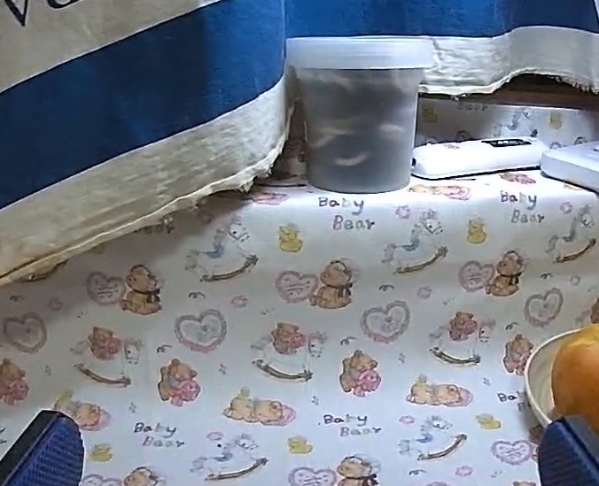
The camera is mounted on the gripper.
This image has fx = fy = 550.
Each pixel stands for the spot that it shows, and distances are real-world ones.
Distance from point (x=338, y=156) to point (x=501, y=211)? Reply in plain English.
Around 12.4 centimeters.
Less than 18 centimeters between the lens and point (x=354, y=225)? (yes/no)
no
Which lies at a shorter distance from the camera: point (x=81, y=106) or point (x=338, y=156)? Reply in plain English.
The closer one is point (x=81, y=106).
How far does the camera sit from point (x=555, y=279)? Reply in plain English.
Maybe 39.6 centimeters.
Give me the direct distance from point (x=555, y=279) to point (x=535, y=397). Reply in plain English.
Straight line: 10.0 centimeters.
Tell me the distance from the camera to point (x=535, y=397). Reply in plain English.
34.9 centimeters from the camera.
